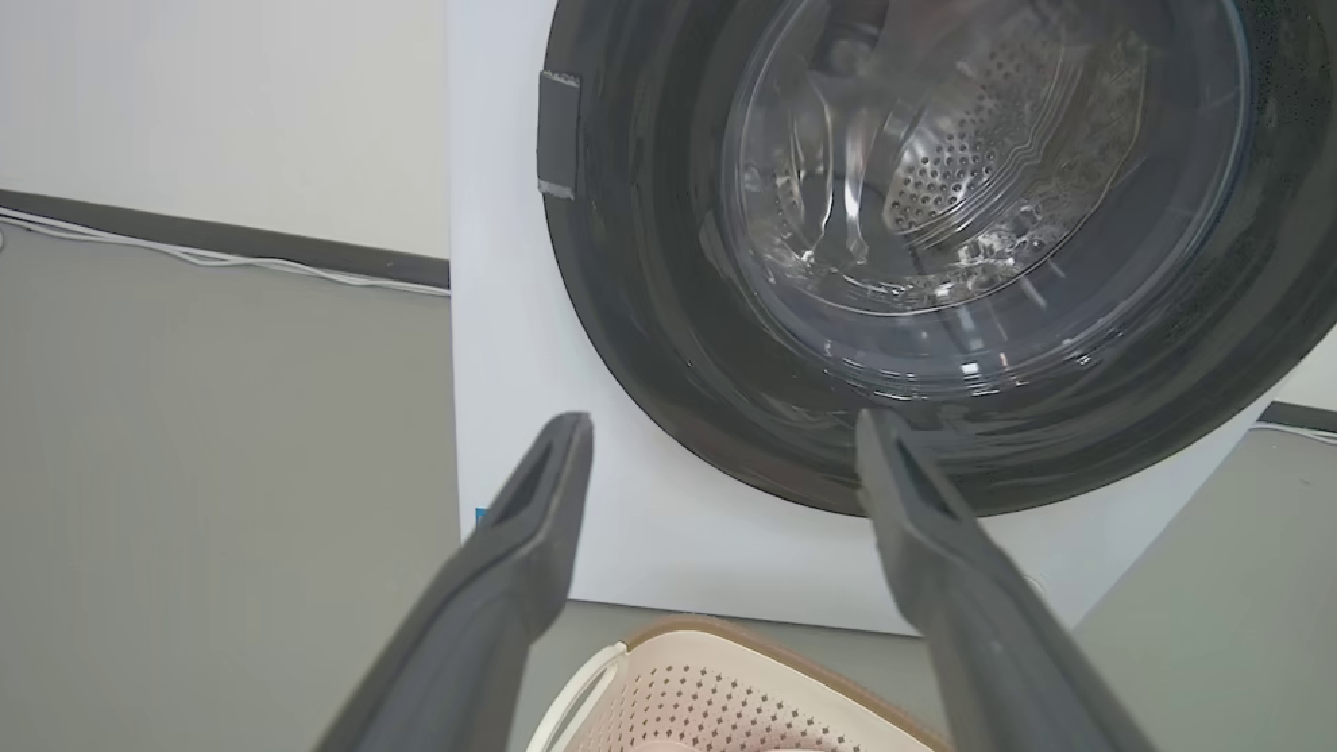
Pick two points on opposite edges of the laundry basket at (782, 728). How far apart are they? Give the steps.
True span ≈ 26.1 cm
Endpoints: (537, 728), (920, 728)
Apparent span = 920 − 537 = 383 px
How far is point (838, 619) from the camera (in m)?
0.640
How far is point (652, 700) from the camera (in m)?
0.512
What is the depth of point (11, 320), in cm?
80.9
